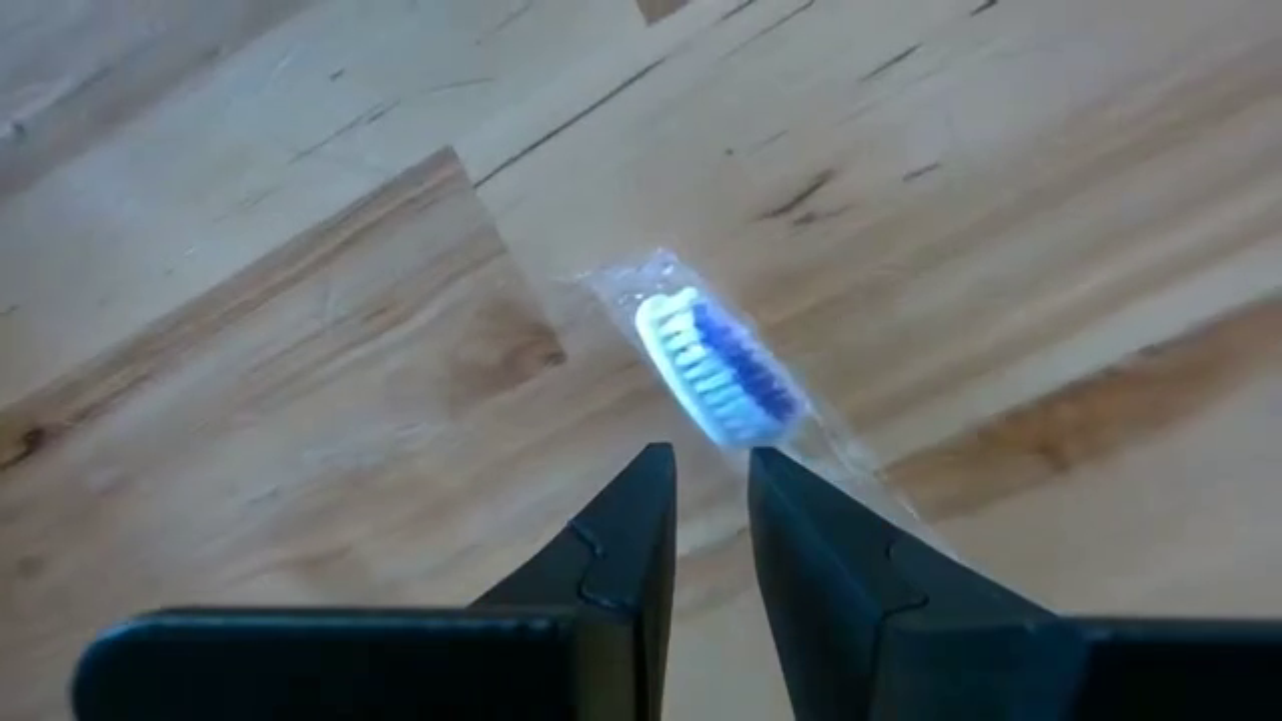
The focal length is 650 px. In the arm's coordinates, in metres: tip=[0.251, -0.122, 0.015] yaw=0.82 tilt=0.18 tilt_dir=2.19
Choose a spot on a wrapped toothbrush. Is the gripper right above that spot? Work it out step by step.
Wrapped toothbrush: at (716, 375)
Going straight down, the gripper lands at: (694, 449)
Offset right in the image ≈ 0.003 m
Offset up in the image ≈ 0.016 m
Image right, in the arm's axes = (cos(yaw), sin(yaw)) = (cos(0.82), sin(0.82)) = (0.682, 0.731)
Image up, in the arm's axes = (-sin(yaw), cos(yaw)) = (-0.731, 0.682)
Move = offset right × image right + offset up × image up = 0.003 × (0.682, 0.731) + 0.016 × (-0.731, 0.682) = (-0.010, 0.013) m
Target = tip + move = (0.251, -0.122) + (-0.010, 0.013) = (0.241, -0.109) m
Length of the move = √((-0.010)² + 0.013²) = 0.016 m
Lined up (within 0.02 m)? 0.016 < 0.02, so yes
